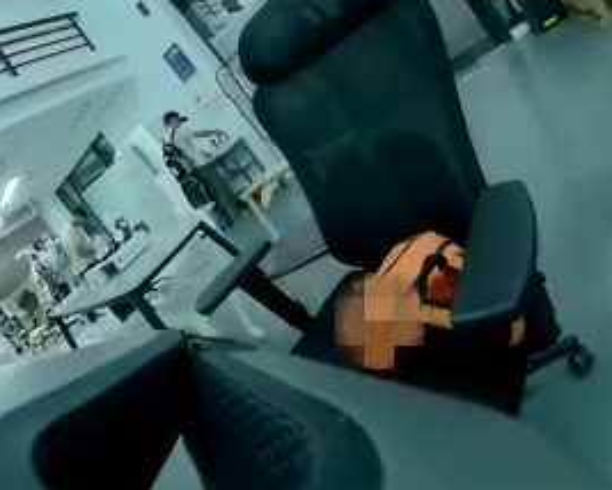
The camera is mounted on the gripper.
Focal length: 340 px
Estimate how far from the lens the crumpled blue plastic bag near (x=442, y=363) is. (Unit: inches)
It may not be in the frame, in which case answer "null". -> null
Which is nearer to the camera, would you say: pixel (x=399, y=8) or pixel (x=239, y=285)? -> Pixel (x=399, y=8).
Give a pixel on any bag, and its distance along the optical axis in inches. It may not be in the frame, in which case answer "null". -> (x=454, y=262), 23.5 inches
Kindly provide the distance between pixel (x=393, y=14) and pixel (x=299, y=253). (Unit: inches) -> 37.9 inches.
